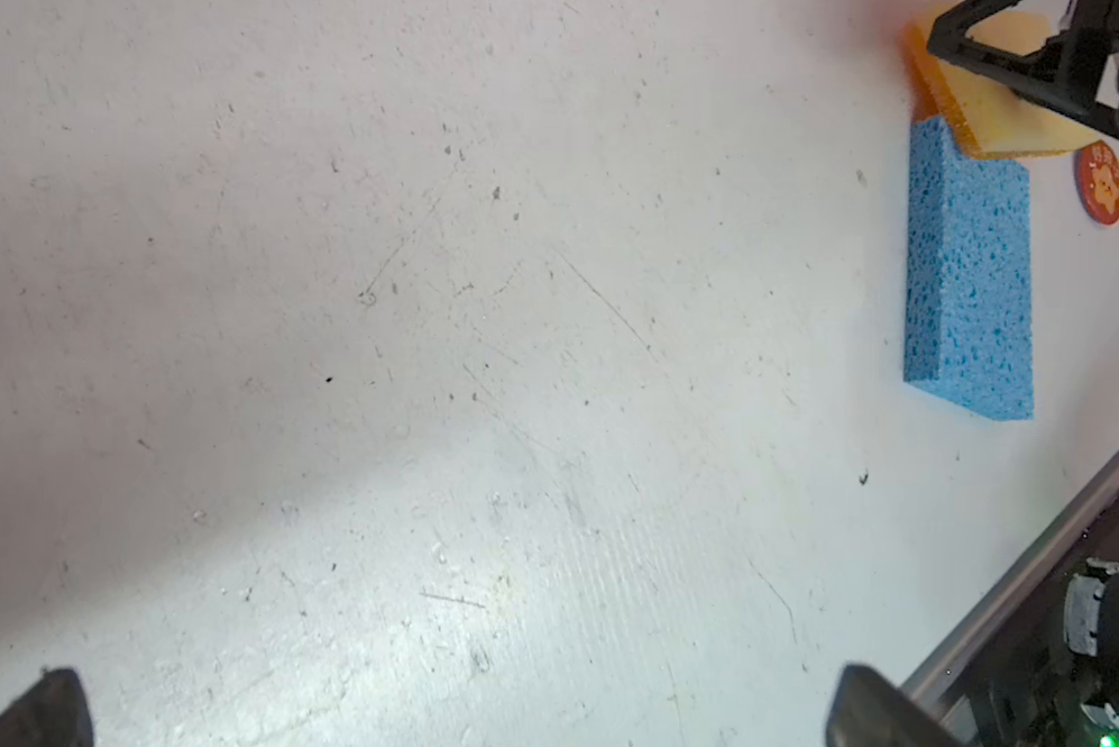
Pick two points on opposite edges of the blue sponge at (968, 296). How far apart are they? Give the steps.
Actual span ≈ 10.9 cm
Opposite edges: (968, 158), (968, 409)
Apparent span = 409 - 158 = 251 px
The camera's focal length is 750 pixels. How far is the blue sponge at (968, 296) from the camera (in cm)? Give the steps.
Distance = focal length · actual span / apparent span = 750 · 10.9 / 251 = 32.6 cm
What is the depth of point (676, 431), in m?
0.263
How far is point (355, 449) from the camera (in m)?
0.205
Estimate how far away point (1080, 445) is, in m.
0.405
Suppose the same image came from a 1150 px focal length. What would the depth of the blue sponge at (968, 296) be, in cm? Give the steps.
Distance = focal length · actual span / apparent span = 1150 · 10.9 / 251 = 49.9 cm
